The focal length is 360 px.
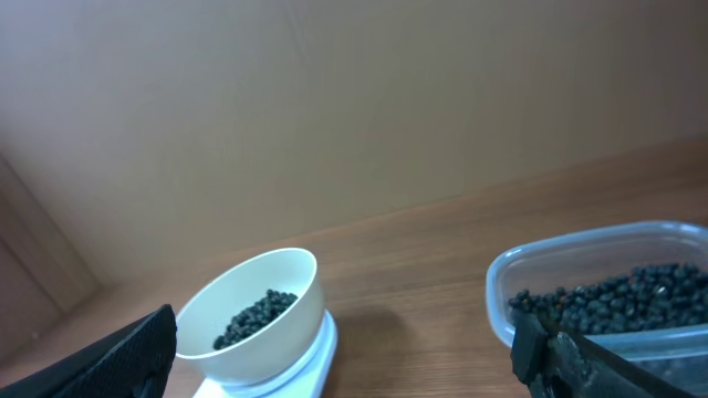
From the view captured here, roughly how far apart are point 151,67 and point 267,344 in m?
0.588

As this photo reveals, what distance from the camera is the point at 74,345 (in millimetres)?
683

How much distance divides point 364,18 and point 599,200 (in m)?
0.414

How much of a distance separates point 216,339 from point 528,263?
1.110ft

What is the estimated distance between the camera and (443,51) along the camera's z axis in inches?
21.04

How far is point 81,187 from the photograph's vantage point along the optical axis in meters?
0.840

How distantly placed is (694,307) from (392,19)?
47.9 centimetres

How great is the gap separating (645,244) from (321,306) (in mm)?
287

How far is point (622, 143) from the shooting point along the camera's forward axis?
1.740 ft

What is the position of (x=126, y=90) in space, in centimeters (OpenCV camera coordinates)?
(-43.5, -21.1, 69.2)

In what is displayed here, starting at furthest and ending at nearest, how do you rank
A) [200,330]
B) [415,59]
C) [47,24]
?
[47,24], [415,59], [200,330]

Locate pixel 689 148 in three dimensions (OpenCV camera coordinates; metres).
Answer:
(0.459, -0.067, 0.480)

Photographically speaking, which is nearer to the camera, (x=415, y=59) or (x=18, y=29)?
(x=415, y=59)

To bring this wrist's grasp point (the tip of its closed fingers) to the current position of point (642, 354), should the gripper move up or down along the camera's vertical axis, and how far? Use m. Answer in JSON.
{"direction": "down", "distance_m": 0.055}

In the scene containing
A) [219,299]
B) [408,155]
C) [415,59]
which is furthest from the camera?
[408,155]

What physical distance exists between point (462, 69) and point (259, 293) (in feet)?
1.420

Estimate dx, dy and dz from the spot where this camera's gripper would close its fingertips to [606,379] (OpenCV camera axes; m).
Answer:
(0.047, -0.002, -0.030)

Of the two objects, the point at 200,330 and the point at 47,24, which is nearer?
the point at 200,330

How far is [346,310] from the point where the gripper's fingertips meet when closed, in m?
0.378

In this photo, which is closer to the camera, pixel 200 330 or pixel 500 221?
pixel 200 330

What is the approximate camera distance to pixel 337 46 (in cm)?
56.7

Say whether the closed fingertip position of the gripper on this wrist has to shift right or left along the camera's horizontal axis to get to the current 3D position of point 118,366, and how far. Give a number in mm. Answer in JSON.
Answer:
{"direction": "left", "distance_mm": 46}

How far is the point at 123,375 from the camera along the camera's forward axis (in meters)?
0.073

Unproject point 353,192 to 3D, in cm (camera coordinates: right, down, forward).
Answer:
(0.6, -1.0, 67.5)

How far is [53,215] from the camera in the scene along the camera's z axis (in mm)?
907

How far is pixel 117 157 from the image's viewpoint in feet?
2.536

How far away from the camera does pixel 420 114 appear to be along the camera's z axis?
1.911ft
